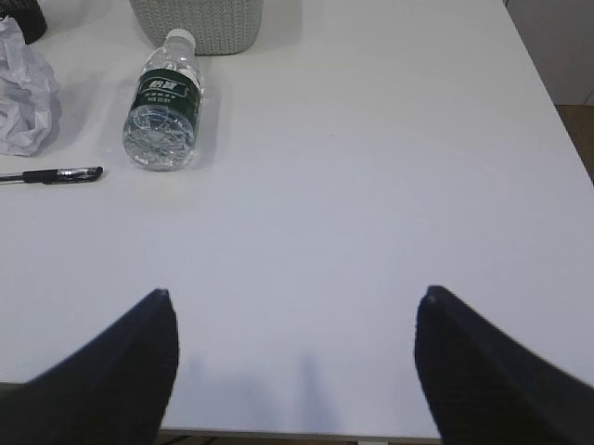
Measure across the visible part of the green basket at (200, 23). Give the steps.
Real size ≈ 13.4 cm
Edge pixels: (141, 28), (259, 28)
Size in the image = 259 - 141 = 118 px
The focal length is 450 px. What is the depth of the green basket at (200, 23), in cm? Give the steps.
Depth = focal length * real size / size in the image = 450 * 13.4 / 118 = 51.1 cm
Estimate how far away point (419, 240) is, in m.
0.390
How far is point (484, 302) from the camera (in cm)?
35.6
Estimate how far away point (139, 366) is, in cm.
9.4
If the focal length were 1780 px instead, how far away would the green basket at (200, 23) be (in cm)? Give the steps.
Depth = focal length * real size / size in the image = 1780 * 13.4 / 118 = 202.1 cm
